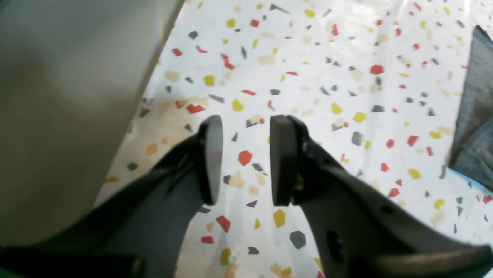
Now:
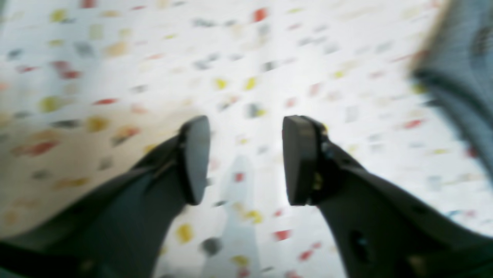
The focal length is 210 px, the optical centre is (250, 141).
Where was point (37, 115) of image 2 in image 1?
[199, 85]
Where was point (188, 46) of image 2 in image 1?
[319, 74]
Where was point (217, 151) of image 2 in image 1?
hidden
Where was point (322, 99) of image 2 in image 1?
[415, 150]
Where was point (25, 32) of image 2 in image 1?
[210, 28]
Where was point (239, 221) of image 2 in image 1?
hidden
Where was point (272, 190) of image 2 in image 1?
hidden
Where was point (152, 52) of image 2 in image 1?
[292, 70]
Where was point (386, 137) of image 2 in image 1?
[467, 202]
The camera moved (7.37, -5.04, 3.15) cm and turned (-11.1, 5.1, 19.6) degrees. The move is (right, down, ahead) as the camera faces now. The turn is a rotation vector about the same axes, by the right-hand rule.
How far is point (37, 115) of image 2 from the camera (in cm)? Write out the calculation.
Match in image 1: (199, 85)
Lens distortion: small
Corrected for the turn = (199, 85) rotated by (11.1, -5.1, -19.6) degrees = (150, 63)
Parallax in x = 150 - 37 = 113 px
Pixels from centre = 150 - 250 = -100 px
Depth = (focal length × move right - pixels from centre × move ahead) / parallax = (210 × 7.37 - (-100) × 3.15) / 113 = (1547.7 - (-315)) / 113 = 1862.7 / 113 = 16.5 cm
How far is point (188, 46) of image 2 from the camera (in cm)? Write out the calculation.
Match in image 1: (319, 74)
Lens distortion: small
Corrected for the turn = (319, 74) rotated by (11.1, -5.1, -19.6) degrees = (269, 10)
Parallax in x = 269 - 188 = 81 px
Pixels from centre = 269 - 250 = 19 px
Depth = (focal length × move right - pixels from centre × move ahead) / parallax = (210 × 7.37 - 19 × 3.15) / 81 = (1547.7 - 59.85) / 81 = 1487.85 / 81 = 18.4 cm
